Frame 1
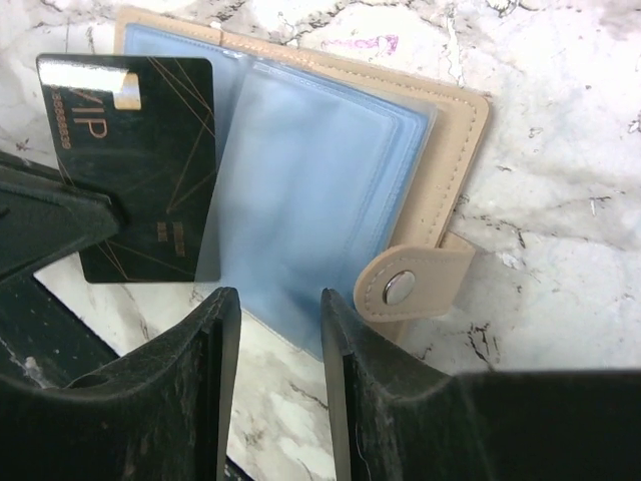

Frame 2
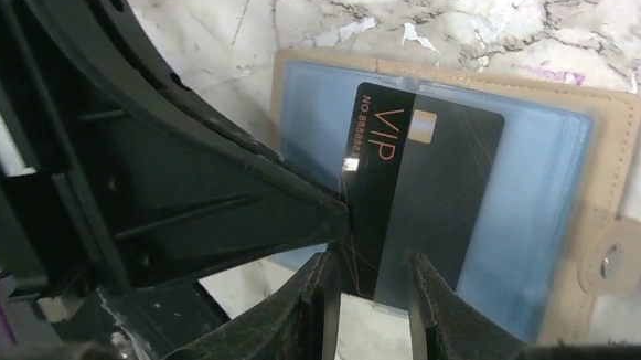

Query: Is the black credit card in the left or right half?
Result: right
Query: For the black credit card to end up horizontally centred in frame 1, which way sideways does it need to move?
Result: right
